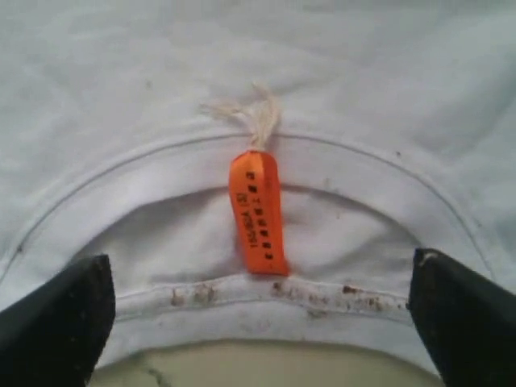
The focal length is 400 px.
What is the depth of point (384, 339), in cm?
15.8
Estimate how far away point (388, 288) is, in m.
0.154
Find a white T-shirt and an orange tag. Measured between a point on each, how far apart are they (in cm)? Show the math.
White T-shirt: pixel (395, 140), depth ≈ 14.5 cm
Orange tag: pixel (253, 173), depth ≈ 13.0 cm
Offset across the image ≈ 5.3 cm
Depth offset = 14.5 - 13.0 = 1.5 cm
Distance = √(offset across the image² + depth offset²) = √(5.3² + 1.5²) = 5.5 cm
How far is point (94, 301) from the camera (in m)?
0.107
